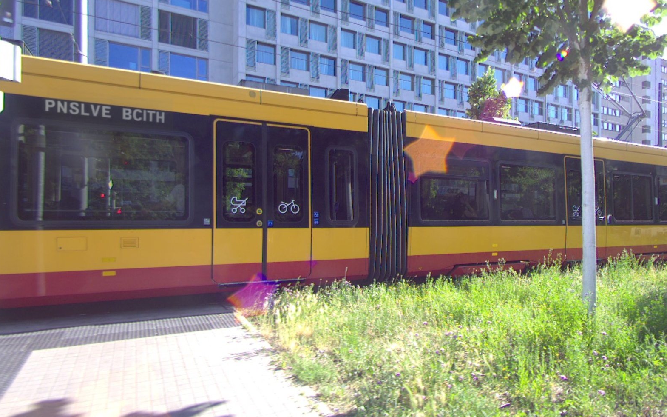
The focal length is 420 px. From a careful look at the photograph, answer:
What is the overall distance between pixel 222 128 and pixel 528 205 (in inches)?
261

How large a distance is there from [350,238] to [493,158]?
11.9 ft

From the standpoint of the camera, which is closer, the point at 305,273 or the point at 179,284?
the point at 179,284

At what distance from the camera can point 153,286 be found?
5.98 m

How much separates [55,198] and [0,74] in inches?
62.0

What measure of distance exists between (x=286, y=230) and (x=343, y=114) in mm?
2155

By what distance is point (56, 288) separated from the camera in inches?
217

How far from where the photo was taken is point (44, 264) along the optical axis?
17.9 feet

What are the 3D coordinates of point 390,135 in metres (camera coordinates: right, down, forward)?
(1.06, -1.31, 7.75)

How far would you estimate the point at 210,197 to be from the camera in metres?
6.27

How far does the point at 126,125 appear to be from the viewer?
5876 mm

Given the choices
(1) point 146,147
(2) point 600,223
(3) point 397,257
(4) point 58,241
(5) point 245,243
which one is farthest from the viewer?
(2) point 600,223

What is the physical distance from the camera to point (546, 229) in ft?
30.0

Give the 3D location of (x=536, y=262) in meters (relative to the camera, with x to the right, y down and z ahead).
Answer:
(4.47, 1.14, 8.92)

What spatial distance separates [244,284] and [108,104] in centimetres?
303

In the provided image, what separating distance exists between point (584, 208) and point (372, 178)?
3.49 meters

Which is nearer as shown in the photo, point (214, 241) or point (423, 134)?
point (214, 241)

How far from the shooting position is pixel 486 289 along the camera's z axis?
20.9ft

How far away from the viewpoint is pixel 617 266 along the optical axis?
7991 millimetres

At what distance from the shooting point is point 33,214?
547 cm

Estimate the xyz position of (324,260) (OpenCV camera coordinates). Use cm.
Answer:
(-14, 82, 696)

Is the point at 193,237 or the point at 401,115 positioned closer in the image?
the point at 193,237

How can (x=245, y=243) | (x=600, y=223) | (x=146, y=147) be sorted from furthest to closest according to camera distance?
1. (x=600, y=223)
2. (x=245, y=243)
3. (x=146, y=147)
